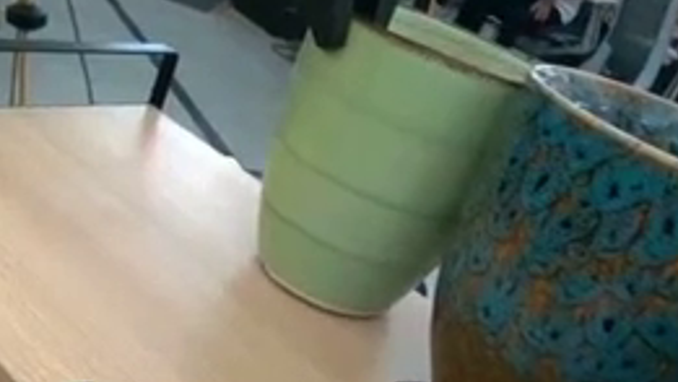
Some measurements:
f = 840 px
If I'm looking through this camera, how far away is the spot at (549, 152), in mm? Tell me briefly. Depth: 239 mm.
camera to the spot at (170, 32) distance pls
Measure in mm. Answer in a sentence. It's roughly 4319 mm from the lens.
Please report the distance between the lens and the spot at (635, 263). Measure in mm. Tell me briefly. Roughly 227 mm.
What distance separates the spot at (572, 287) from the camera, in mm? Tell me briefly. 237 mm, roughly.
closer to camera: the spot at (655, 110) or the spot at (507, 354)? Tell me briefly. the spot at (507, 354)
